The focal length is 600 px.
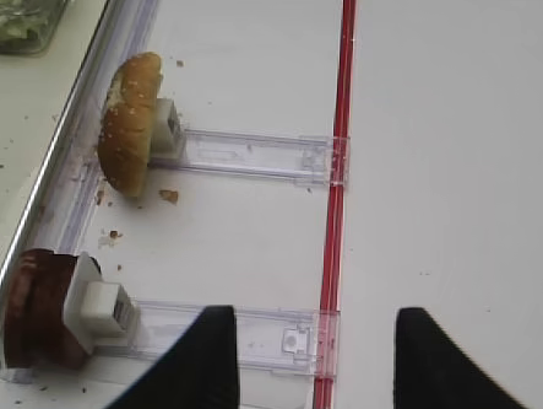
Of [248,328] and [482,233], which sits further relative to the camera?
[482,233]

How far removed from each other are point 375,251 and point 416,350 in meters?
0.288

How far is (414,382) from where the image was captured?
0.097 m

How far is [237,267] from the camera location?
1.236 feet

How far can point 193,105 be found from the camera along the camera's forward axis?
1.464 ft

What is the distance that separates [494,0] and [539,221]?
0.726 feet

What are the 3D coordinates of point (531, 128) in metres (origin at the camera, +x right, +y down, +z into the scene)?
(0.193, -0.056, 0.432)

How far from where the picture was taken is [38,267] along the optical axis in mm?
317

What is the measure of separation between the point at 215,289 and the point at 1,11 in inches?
10.19

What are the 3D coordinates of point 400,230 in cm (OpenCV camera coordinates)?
(8.5, 1.7, 38.8)

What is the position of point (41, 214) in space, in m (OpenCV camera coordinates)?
(-0.146, 0.006, 0.398)

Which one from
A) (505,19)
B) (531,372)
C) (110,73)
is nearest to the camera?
(531,372)

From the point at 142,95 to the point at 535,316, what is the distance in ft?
0.878

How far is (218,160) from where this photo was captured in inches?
16.49

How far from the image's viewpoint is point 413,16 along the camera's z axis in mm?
495

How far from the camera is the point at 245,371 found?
0.343m

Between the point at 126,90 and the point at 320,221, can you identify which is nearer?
the point at 126,90

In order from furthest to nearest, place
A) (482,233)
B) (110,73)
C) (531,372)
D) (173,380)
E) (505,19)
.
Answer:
1. (505,19)
2. (110,73)
3. (482,233)
4. (531,372)
5. (173,380)

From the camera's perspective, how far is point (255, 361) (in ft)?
1.134

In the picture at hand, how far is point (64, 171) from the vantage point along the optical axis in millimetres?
415

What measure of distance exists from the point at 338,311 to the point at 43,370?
0.168 metres

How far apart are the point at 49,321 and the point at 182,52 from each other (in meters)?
0.247
